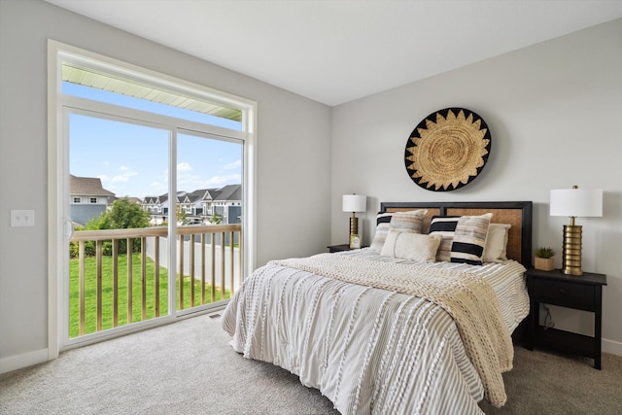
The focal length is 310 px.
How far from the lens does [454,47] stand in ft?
9.45

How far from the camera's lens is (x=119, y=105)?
2.73 m

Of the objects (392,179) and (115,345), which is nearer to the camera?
(115,345)

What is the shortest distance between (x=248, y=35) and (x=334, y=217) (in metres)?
2.67

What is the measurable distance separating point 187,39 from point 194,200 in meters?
1.56

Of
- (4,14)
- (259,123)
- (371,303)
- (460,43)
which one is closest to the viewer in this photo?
(371,303)

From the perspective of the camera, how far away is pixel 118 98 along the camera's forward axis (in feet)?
9.06

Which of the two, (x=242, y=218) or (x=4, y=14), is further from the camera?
(x=242, y=218)

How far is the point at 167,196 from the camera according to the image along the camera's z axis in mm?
3082

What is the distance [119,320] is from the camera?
2.88 meters

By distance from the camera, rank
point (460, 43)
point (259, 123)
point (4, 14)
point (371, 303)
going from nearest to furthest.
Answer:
point (371, 303) < point (4, 14) < point (460, 43) < point (259, 123)

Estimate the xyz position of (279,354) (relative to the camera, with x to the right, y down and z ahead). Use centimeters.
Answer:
(-21, 99, 206)

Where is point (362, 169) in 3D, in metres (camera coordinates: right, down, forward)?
(0.70, -0.52, 4.23)

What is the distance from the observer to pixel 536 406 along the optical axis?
1785 millimetres

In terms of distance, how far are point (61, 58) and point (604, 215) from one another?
4.55 meters

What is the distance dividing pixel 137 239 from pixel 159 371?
1354 mm

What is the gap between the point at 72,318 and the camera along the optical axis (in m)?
2.62

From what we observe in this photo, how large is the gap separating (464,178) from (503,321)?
5.68 feet

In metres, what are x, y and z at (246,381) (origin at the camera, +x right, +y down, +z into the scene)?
(-0.43, 1.16, 2.04)

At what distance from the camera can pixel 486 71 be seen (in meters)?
3.13

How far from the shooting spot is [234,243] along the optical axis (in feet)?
12.2

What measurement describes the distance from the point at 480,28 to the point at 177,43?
2.70 meters
